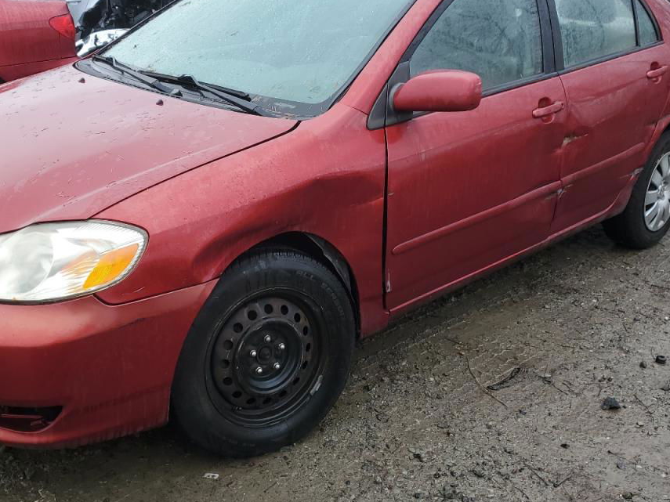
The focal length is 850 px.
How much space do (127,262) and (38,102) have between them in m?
1.13

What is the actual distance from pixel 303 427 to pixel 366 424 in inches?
10.7

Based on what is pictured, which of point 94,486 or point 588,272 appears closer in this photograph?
point 94,486

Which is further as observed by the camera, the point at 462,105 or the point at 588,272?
the point at 588,272

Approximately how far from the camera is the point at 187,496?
2.63m

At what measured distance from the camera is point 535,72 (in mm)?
3573

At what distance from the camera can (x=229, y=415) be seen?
2.67 m

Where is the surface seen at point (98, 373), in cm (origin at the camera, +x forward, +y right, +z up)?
(229, -64, -33)

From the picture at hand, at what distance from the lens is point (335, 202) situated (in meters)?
2.77

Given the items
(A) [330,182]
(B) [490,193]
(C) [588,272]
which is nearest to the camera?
(A) [330,182]

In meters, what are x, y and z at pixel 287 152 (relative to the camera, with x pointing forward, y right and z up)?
(2.67, -0.15, 0.31)

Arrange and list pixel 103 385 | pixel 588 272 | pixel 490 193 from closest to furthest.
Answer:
pixel 103 385
pixel 490 193
pixel 588 272

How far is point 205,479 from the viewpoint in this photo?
2.71 m

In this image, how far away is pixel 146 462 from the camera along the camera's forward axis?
2.78 m

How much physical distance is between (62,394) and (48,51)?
3901 millimetres

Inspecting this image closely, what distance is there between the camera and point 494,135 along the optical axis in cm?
330

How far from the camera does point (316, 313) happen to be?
2777 millimetres

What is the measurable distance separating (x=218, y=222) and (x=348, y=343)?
73 centimetres

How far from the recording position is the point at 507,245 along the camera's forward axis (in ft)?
11.9

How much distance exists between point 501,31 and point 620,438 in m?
1.63

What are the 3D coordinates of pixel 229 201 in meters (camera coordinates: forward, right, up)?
(2.48, -0.31, 0.14)

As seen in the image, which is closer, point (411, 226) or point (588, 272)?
point (411, 226)

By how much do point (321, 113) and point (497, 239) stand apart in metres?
1.07
